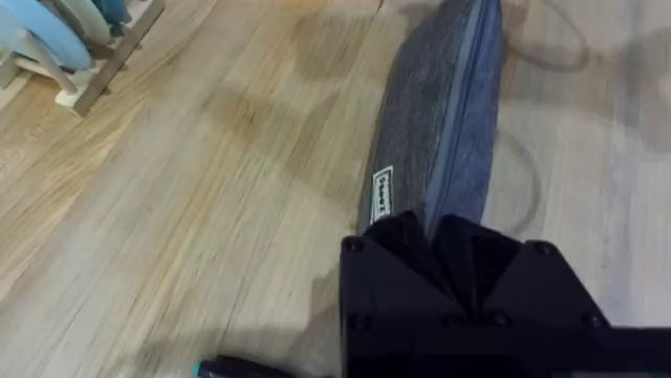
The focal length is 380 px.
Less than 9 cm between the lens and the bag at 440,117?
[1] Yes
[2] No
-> 2
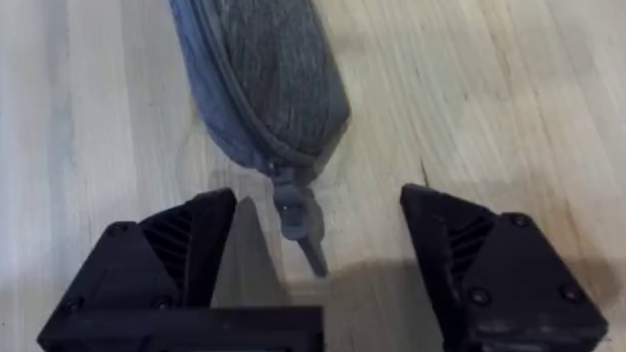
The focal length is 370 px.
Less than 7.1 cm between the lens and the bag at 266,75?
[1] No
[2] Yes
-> 1
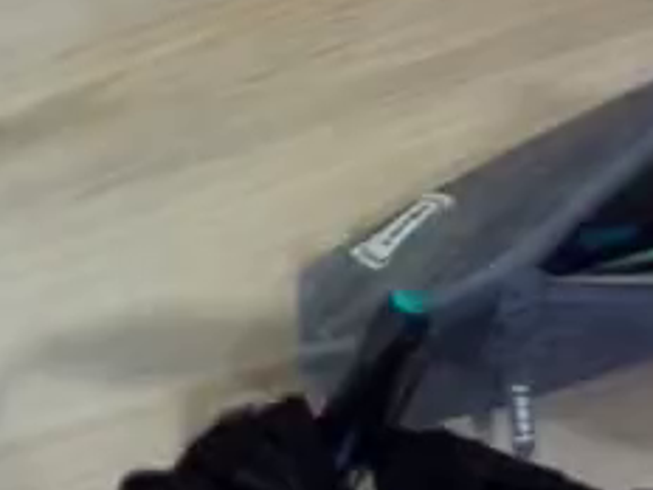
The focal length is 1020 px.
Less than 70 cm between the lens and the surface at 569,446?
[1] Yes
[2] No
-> 1
